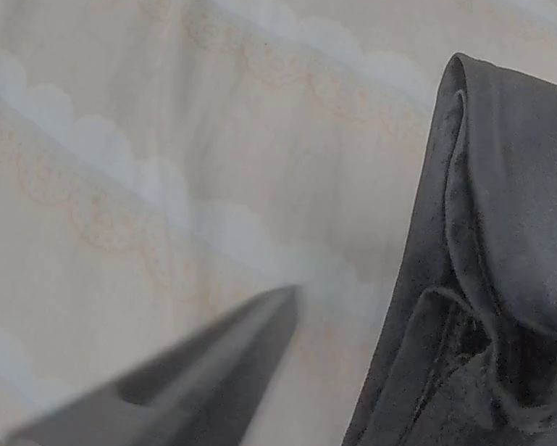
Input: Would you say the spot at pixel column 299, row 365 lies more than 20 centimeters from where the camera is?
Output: Nope
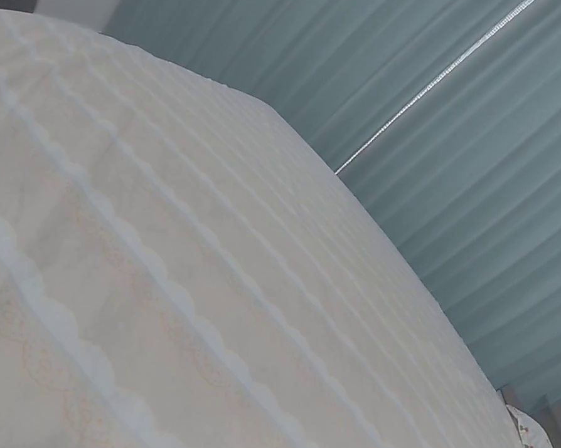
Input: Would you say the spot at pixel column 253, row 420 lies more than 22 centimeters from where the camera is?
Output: Nope
